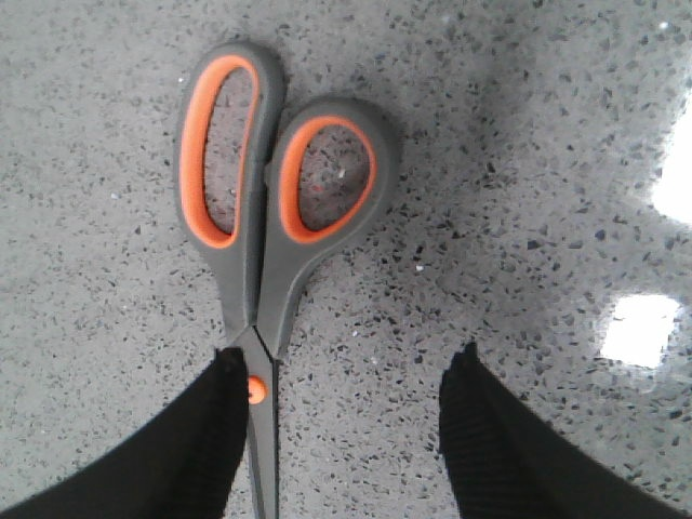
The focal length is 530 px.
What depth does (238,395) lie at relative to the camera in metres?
0.101

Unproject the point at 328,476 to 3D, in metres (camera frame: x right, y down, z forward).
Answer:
(-0.007, 0.090, 0.204)

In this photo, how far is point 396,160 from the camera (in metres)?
0.160

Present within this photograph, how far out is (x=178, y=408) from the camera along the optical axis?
8.7cm

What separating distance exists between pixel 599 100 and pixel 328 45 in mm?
81

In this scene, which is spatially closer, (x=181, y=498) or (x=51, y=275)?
(x=181, y=498)

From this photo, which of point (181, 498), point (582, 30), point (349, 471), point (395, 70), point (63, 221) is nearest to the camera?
point (181, 498)

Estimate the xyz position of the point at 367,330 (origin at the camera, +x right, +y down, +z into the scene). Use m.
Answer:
(0.007, 0.032, 0.184)

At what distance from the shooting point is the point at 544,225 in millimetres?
155

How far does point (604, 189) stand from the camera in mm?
147

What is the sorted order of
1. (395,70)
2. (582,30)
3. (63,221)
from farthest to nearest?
(63,221), (395,70), (582,30)

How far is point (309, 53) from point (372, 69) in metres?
0.022

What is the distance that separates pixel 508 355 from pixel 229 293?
0.323 feet

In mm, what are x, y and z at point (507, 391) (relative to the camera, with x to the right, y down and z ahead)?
(29, 28, 96)

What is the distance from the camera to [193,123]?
18.2 centimetres

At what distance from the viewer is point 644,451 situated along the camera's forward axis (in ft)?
0.519

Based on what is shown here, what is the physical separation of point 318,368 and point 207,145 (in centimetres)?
9.1

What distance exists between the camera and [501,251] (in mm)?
161

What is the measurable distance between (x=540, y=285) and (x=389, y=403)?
6.7 cm

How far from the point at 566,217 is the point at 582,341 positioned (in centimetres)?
3.7

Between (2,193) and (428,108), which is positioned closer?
(428,108)

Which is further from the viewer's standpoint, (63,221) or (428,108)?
(63,221)

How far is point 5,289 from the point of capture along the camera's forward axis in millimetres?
249
